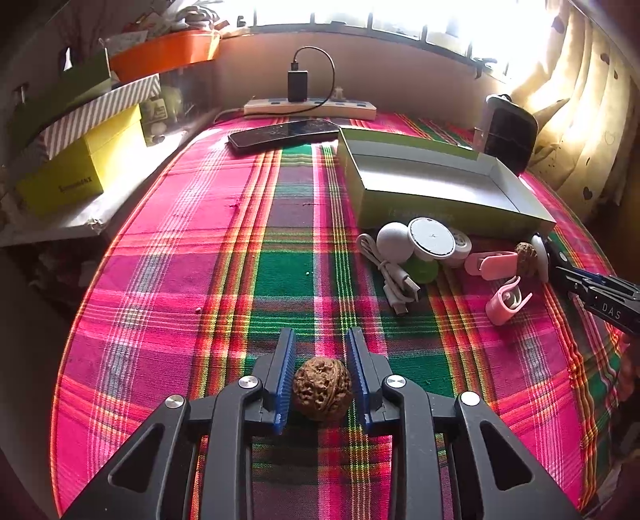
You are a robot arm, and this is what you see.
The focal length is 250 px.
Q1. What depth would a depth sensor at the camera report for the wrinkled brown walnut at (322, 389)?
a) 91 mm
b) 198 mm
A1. a

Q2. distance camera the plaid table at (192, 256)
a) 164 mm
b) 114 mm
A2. a

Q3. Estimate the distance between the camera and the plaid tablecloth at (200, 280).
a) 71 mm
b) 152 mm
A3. b

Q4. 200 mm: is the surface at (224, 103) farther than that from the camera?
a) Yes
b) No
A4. a

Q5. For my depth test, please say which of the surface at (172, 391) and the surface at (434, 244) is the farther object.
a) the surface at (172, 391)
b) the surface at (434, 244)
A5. b

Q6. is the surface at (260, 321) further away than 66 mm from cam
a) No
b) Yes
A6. b

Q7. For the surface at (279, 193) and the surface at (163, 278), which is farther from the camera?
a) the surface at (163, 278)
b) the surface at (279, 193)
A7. b

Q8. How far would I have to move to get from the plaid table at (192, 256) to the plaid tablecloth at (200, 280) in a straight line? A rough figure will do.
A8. 25 mm

